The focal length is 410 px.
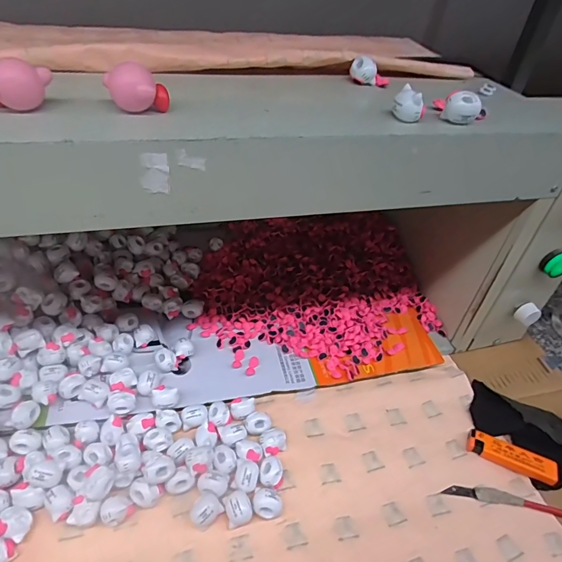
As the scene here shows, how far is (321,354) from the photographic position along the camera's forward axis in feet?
1.508

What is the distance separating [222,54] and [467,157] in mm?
216

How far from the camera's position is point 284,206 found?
0.298m

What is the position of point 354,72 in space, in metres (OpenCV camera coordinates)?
(0.065, -0.186, 0.364)

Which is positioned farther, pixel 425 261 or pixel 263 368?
pixel 425 261

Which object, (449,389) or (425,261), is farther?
(425,261)

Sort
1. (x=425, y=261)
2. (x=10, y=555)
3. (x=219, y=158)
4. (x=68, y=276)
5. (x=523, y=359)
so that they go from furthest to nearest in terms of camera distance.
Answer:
(x=425, y=261), (x=523, y=359), (x=68, y=276), (x=10, y=555), (x=219, y=158)

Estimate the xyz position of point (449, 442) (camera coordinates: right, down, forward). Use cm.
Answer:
(17.1, 16.4, 41.6)

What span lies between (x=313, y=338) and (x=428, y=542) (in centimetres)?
21.9

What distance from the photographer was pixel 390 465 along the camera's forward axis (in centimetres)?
39.2

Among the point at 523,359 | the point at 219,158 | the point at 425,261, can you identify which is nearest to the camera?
the point at 219,158

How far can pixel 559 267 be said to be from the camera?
41.2cm

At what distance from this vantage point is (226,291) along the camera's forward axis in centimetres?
51.6

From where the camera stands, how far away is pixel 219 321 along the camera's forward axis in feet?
1.601

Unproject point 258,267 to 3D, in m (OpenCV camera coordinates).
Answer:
(-0.030, -0.018, 0.555)

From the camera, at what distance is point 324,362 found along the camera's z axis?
1.492ft

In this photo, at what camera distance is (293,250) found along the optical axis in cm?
58.5

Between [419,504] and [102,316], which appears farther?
[102,316]

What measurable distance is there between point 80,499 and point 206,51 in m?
0.379

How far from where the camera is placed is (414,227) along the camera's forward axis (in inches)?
21.77

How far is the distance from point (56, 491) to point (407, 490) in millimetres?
303

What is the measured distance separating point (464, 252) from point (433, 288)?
0.259 feet

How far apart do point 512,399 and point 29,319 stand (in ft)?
1.661
